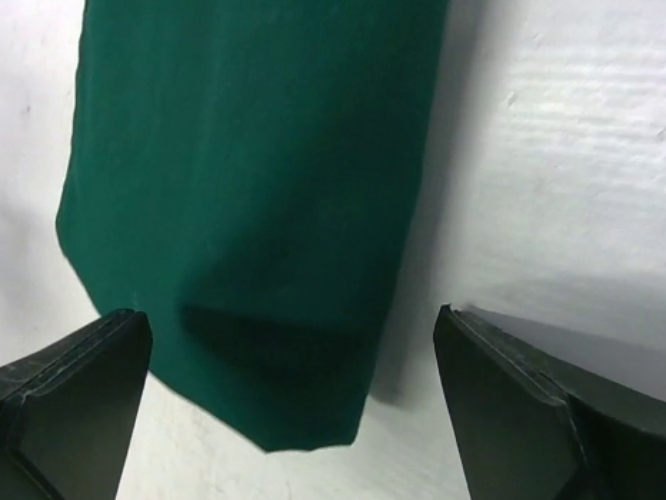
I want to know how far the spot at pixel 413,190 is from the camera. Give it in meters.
The camera is 0.145 meters from the spot at pixel 413,190.
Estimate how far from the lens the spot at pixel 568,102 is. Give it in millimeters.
I'd say 123 millimeters.
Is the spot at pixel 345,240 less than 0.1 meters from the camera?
No.
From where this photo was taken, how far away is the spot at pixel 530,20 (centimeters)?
The spot at pixel 530,20 sits about 12.6 centimeters away.
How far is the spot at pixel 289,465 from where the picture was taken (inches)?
About 8.0 inches.
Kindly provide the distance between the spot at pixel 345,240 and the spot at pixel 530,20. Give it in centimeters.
6.5 centimeters or so.
